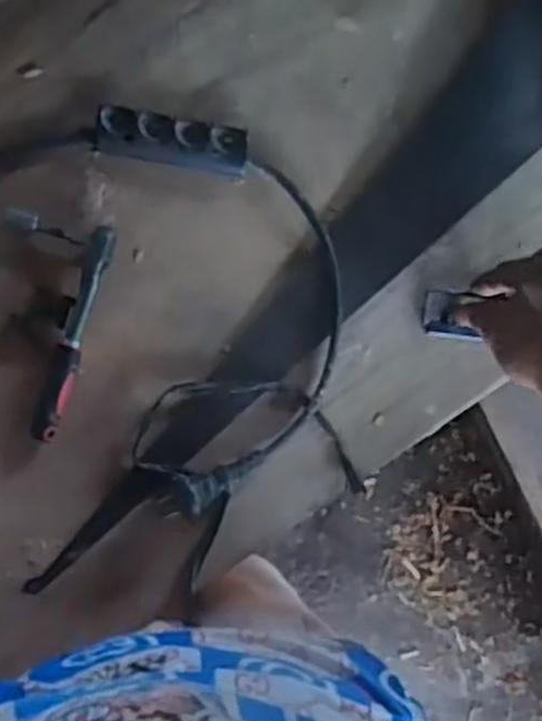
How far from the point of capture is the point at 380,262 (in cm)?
65.6

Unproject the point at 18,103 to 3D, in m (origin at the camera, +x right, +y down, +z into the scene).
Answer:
(-0.174, -0.175, 0.622)

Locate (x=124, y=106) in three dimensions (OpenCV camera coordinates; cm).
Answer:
(-10.3, -17.7, 63.6)

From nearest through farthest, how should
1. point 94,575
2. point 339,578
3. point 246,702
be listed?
point 246,702, point 94,575, point 339,578

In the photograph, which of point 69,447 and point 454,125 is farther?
point 454,125

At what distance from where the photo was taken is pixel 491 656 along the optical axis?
142.0cm

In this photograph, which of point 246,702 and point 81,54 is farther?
point 81,54

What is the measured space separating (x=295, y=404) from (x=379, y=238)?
0.140m

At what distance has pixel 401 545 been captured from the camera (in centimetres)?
141.6

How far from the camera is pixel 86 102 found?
63.0 centimetres

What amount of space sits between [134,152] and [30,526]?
26.9 cm

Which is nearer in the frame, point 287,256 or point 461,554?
point 287,256

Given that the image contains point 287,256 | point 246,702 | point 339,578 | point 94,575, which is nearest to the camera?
point 246,702

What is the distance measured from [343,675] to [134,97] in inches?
16.55

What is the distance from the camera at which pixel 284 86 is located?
2.182ft

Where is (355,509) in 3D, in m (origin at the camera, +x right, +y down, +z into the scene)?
(0.138, 0.244, 1.402)

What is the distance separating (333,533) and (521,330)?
879 mm

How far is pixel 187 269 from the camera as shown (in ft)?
2.085

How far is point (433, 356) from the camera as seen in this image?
0.656 m

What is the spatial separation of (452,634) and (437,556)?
0.433ft

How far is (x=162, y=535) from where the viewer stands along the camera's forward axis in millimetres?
597

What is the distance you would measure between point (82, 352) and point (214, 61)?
0.236m

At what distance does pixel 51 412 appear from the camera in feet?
1.931
